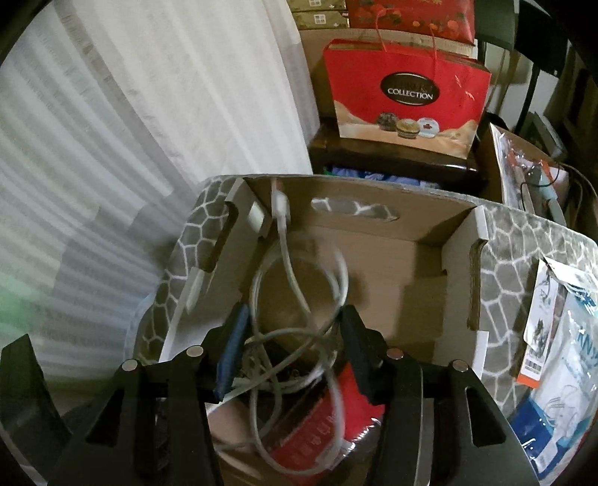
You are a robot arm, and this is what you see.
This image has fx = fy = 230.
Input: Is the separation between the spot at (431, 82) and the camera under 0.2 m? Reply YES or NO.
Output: NO
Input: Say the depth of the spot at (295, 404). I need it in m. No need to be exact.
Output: Looks like 0.12 m.
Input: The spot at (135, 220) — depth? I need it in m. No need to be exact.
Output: Around 0.31 m.
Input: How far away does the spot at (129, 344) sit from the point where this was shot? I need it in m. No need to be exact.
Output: The spot at (129, 344) sits about 0.37 m away.
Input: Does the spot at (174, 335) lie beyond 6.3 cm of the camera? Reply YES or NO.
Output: YES
